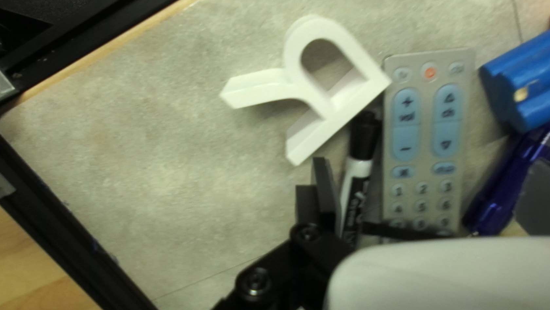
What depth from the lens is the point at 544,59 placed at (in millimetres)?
170

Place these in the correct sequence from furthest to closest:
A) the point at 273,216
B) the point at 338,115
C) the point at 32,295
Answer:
1. the point at 32,295
2. the point at 273,216
3. the point at 338,115

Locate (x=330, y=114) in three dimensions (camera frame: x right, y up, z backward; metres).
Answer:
(0.028, 0.020, -0.175)

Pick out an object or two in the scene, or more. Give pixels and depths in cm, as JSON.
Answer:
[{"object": "remote", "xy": [421, 136], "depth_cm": 19.7}]

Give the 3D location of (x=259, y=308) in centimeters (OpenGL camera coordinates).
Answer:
(-0.4, -4.0, -9.2)

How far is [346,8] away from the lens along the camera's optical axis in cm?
19.2

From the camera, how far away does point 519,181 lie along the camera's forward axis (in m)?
0.209

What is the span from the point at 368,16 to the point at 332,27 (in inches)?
1.85

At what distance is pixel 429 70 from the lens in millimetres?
186

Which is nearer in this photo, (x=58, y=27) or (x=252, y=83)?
(x=252, y=83)

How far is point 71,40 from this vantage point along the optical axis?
0.205 metres

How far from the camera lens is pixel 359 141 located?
8.11 inches

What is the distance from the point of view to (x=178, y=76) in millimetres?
208

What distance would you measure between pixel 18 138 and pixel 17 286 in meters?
0.132

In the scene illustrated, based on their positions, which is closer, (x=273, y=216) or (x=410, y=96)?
(x=410, y=96)

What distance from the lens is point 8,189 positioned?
21.5 centimetres

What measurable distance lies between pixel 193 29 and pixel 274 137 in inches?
3.08

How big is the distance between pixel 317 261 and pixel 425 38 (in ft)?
0.517
